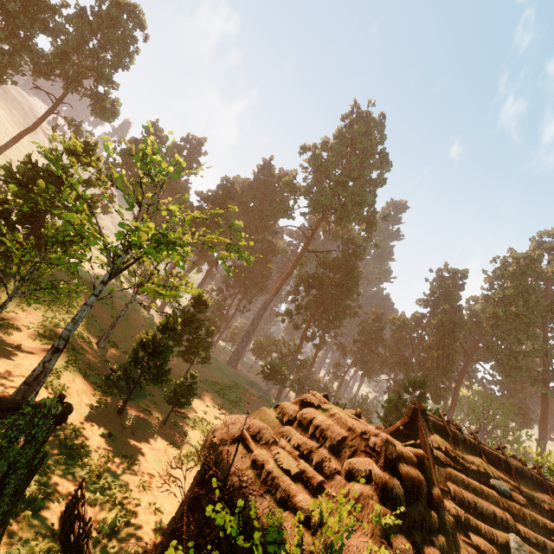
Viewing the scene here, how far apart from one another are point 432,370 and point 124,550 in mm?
48931

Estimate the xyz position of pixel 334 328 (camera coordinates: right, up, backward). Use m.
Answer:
(10.49, -9.38, -50.47)

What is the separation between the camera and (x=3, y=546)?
268 inches

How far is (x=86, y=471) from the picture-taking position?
10.8 m

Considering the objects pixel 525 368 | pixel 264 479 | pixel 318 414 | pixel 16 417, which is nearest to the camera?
pixel 16 417

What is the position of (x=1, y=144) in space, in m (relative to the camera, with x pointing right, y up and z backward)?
(-50.39, 24.28, -50.62)

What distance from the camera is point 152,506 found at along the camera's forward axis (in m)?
10.7

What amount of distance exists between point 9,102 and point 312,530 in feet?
381

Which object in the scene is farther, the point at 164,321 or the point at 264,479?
the point at 164,321

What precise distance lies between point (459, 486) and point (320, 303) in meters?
36.5

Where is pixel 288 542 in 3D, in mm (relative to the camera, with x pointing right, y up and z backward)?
(248, -5631, -5879)

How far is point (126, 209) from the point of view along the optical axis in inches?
512

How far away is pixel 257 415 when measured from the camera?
9.76m

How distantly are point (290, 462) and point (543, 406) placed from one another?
2442 inches

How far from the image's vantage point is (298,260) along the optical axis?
159 ft

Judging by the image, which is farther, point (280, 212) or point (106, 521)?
point (280, 212)

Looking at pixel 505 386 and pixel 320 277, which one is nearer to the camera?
pixel 320 277

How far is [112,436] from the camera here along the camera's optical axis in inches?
533

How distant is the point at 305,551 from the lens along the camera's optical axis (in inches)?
223

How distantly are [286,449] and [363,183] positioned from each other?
157ft

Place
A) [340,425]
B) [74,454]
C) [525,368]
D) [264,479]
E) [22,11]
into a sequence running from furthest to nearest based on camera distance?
[525,368], [22,11], [74,454], [340,425], [264,479]

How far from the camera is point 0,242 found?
645 inches

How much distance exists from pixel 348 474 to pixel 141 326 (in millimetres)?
31958
